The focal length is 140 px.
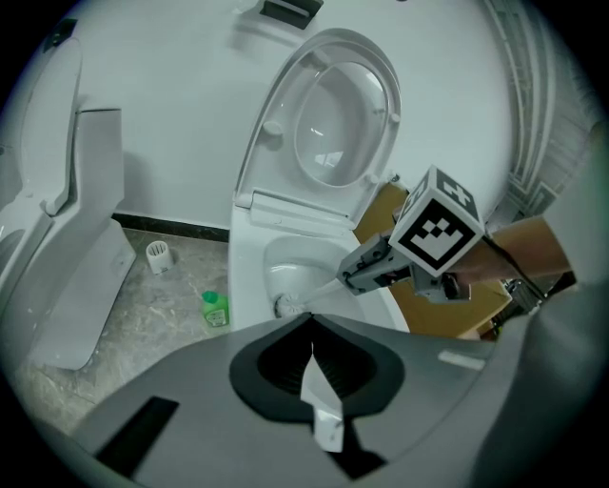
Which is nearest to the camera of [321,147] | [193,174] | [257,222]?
[257,222]

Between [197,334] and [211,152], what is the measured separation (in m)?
0.691

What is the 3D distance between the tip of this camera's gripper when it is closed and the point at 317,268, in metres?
0.342

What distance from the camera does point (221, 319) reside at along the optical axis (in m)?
0.402

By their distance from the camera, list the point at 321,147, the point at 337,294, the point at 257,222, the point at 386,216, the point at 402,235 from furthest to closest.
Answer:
the point at 386,216, the point at 337,294, the point at 321,147, the point at 257,222, the point at 402,235

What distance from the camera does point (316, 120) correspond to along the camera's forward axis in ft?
0.985

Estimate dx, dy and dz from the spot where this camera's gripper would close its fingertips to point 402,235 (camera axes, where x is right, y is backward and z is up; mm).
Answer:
(80, -8, 60)

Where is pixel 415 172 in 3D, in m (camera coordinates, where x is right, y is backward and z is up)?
(0.659, -0.692, 0.425)

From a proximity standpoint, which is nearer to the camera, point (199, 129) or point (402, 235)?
point (402, 235)

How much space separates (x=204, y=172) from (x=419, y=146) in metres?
1.096

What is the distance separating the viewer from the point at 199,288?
520 mm

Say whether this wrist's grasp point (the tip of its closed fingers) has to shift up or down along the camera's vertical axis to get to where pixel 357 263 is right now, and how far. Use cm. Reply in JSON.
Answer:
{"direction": "up", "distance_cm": 2.2}

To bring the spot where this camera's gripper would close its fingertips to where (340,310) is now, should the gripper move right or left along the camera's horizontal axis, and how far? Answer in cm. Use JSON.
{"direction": "right", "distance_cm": 9.3}

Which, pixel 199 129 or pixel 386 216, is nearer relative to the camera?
pixel 199 129

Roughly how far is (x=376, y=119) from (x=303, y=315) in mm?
525

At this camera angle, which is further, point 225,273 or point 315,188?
point 225,273

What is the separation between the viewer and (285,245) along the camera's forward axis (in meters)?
0.342

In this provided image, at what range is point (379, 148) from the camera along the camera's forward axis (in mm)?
342

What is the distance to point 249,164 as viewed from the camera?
0.273m

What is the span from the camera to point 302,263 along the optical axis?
0.436 meters

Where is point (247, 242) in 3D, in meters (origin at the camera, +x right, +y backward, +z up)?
(-0.107, -0.253, 0.001)

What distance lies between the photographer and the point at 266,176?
0.303 m

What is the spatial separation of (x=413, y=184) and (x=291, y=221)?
2.859 feet

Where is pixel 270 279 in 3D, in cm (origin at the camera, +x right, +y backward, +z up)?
(-9.8, -38.4, -10.1)

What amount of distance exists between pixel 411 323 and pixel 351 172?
68.6cm

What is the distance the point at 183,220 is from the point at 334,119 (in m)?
0.788

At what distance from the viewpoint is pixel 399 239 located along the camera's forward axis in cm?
12.1
